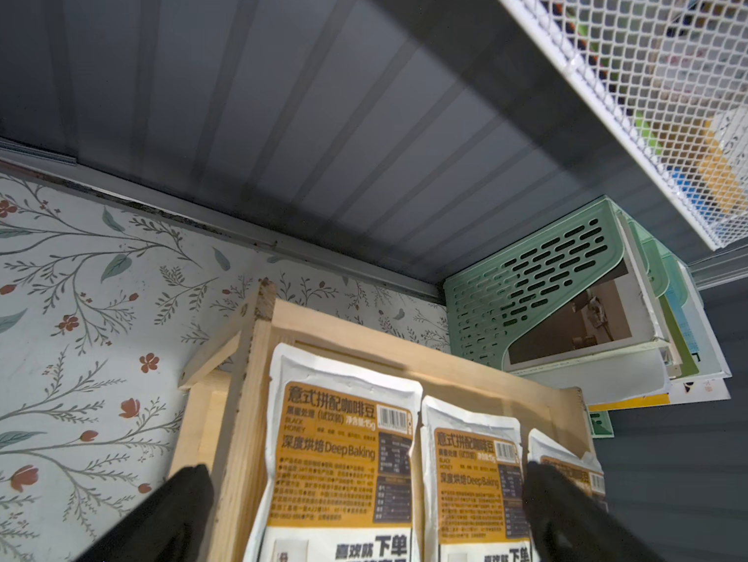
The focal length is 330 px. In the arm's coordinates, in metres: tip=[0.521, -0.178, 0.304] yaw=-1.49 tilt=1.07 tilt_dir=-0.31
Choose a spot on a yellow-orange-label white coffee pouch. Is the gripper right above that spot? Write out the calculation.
Yellow-orange-label white coffee pouch: at (331, 534)
Spot straight below the gripper: (282, 481)
Offset right in the image ≈ 0.025 m
Offset up in the image ≈ -0.019 m
Image right, in the arm's axes = (cos(yaw), sin(yaw)) = (cos(-1.49), sin(-1.49)) = (0.081, -0.997)
Image up, in the arm's axes = (-sin(yaw), cos(yaw)) = (0.997, 0.081)
Move = offset right × image right + offset up × image up = 0.025 × (0.081, -0.997) + (-0.019) × (0.997, 0.081) = (-0.017, -0.026) m
Target = tip + move = (0.521, -0.178) + (-0.017, -0.026) = (0.504, -0.204) m
Distance to move = √((-0.017)² + (-0.026)²) = 0.031 m
Lined up (within 0.02 m)? 0.031 ≥ 0.02, so no
